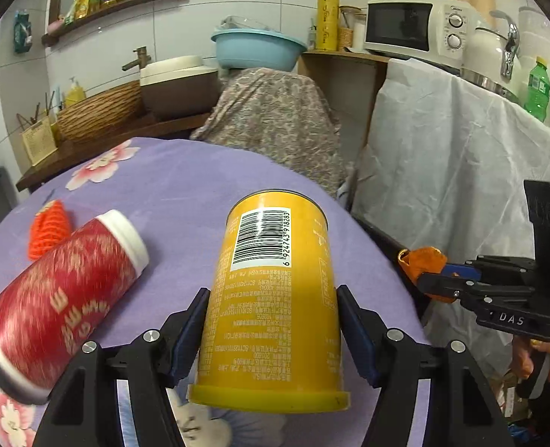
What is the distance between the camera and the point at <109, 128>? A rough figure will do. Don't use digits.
Five hundred forty-eight millimetres
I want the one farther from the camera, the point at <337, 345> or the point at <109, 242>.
The point at <109, 242>
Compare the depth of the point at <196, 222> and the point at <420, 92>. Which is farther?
The point at <420, 92>
